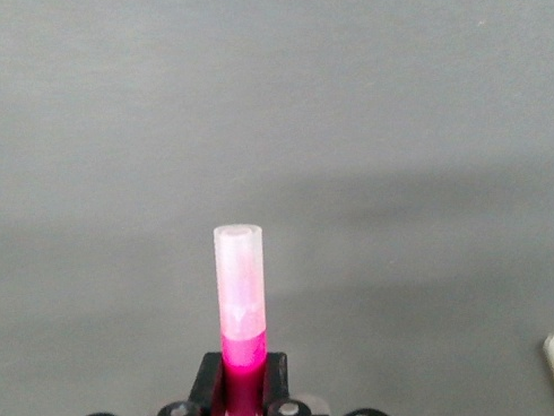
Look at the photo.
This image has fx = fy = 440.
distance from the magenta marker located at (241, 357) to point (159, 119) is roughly 16.4 cm
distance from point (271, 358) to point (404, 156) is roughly 16.2 cm
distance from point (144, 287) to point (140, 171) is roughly 7.5 cm
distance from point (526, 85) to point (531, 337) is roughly 16.4 cm
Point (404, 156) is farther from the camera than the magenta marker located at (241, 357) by 12.4 cm.
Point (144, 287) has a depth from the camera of 28.0 cm.
